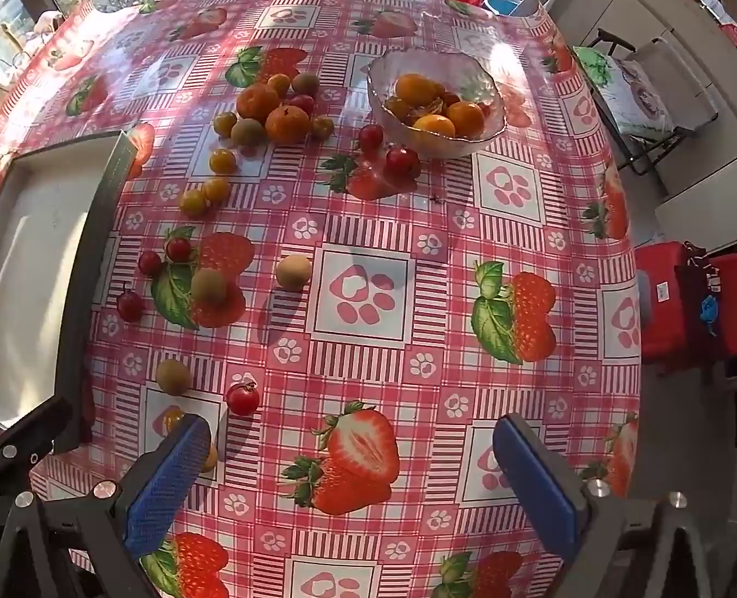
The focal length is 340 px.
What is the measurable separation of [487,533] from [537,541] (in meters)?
0.062

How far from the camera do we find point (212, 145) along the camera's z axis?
26.5 cm

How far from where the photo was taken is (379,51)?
314 mm

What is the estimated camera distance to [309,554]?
0.202m

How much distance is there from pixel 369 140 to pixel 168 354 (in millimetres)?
240

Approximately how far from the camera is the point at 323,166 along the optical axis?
0.270 metres

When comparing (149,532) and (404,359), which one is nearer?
(149,532)

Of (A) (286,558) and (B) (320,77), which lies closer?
(A) (286,558)

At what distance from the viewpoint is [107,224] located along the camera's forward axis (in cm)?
22.9

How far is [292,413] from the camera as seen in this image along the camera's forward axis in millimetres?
226

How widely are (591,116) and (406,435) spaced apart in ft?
1.270

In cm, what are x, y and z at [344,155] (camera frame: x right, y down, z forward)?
(-2.0, -12.6, 27.5)

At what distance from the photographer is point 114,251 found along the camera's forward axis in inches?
9.20

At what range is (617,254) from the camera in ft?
0.829

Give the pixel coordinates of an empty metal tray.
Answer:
[24, 282]

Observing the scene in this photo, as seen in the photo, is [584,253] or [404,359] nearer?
[404,359]

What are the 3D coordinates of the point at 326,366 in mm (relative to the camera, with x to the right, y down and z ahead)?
(-30, 48, 236)

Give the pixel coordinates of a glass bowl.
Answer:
(386, 91)

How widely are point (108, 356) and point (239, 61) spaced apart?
0.337 meters
